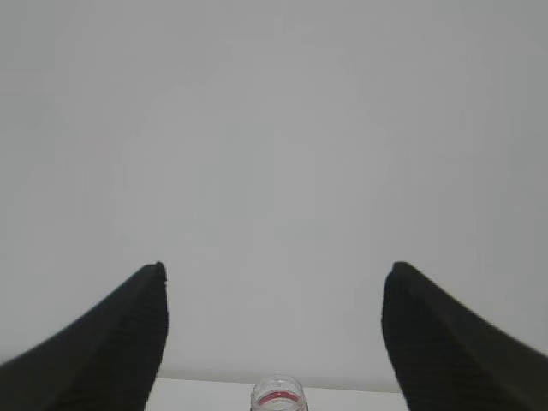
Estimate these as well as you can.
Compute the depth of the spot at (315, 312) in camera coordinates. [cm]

52.5

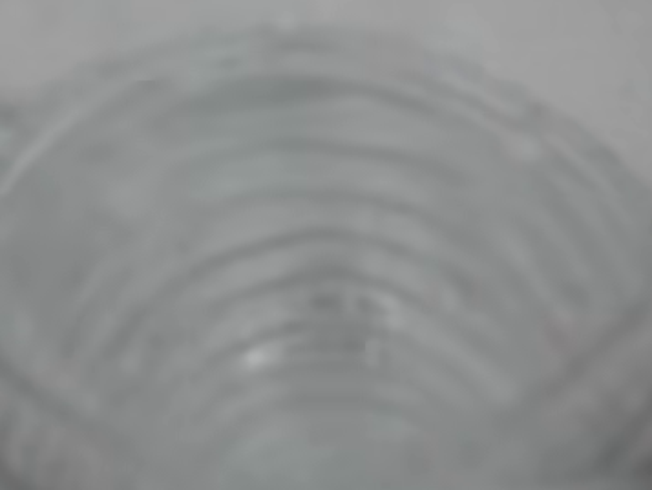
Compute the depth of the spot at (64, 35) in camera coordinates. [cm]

38.9

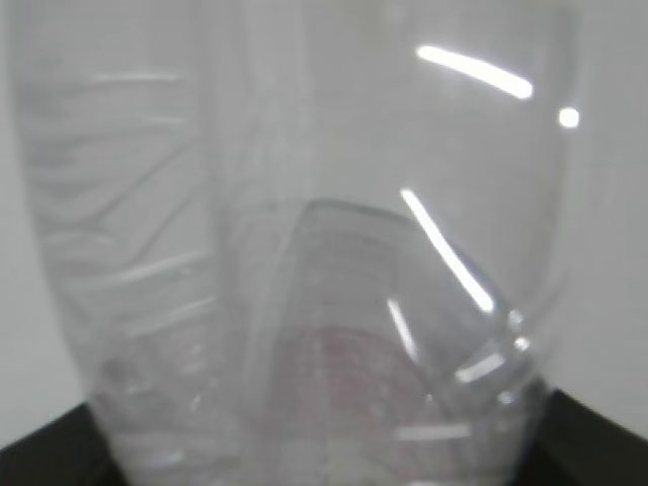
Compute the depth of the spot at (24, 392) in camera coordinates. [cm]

37.3

